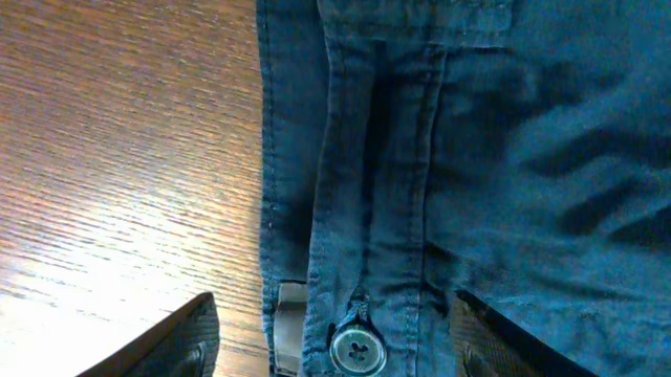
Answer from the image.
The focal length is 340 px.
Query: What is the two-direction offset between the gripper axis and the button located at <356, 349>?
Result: It's 0.008 meters right and 0.025 meters down.
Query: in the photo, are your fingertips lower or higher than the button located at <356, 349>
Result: In the photo, the fingertips appear higher than the button located at <356, 349>.
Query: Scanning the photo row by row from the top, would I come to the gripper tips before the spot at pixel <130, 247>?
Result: No.
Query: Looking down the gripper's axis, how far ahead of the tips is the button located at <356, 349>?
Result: 0.007 meters from the fingertips.
